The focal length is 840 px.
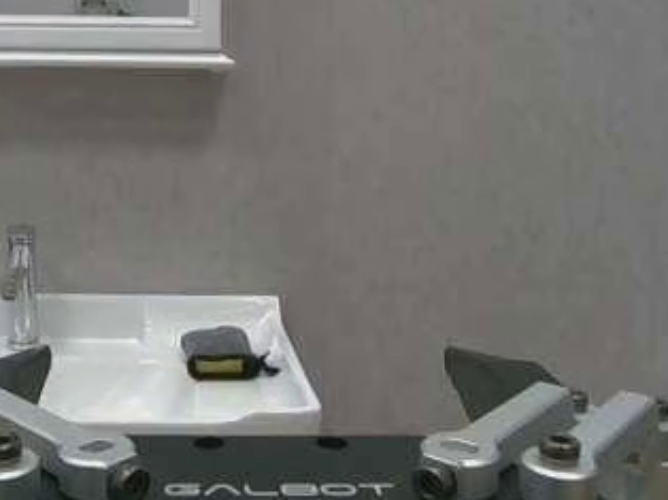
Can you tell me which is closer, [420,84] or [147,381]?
[147,381]

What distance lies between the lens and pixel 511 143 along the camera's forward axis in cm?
141.0

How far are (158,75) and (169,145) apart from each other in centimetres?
11.4

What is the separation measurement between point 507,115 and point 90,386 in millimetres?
790

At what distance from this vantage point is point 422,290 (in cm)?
142.3

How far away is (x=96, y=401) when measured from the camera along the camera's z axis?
1.207m

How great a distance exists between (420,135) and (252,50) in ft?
1.008

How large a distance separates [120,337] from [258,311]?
224 mm

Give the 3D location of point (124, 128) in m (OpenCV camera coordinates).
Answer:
(-0.335, -0.194, 1.290)

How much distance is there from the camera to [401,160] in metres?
1.382

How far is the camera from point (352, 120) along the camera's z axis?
4.449 ft

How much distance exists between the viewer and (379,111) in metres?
1.362

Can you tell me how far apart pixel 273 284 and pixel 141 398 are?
11.61 inches

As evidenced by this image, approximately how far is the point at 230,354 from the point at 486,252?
19.86 inches

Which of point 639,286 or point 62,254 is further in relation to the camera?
point 639,286

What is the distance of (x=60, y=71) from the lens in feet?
4.121

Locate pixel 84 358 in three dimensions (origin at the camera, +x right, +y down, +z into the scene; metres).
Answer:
(-0.377, 0.164, 1.233)

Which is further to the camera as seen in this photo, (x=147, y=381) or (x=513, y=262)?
(x=513, y=262)

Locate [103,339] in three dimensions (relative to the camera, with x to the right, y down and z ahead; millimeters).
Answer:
(-368, 143, 1303)

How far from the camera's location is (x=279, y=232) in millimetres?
1365

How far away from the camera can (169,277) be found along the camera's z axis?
134.2 cm
